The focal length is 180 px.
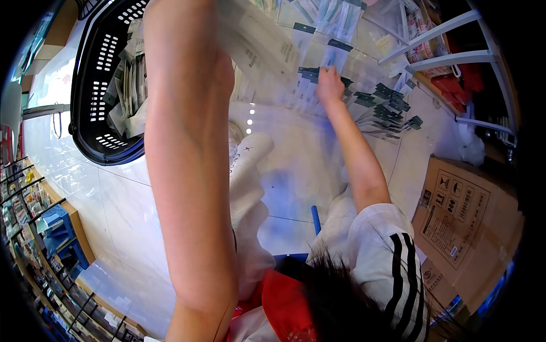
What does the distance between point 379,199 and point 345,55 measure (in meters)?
0.441

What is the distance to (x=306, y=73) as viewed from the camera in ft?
1.407

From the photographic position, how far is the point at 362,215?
229mm

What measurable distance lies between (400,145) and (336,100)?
0.546m

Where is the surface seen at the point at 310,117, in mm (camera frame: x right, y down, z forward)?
(171, -194, 599)

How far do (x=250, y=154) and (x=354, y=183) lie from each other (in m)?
0.209

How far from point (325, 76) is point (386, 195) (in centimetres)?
29.3

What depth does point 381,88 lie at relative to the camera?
0.411 m

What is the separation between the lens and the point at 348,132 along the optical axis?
316 millimetres

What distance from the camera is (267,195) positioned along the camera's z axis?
2.280 feet

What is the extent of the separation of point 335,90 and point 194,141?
0.366 metres

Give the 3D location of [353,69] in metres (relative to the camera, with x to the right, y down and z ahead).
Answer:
(0.350, -0.394, 0.529)

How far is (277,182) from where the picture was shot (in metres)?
0.685

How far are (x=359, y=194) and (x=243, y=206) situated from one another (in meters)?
0.208

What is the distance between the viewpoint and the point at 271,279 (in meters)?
0.235

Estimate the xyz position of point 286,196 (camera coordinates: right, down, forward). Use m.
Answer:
(0.094, 0.101, 0.698)

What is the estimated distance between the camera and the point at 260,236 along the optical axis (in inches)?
28.31

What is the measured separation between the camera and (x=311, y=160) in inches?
25.90
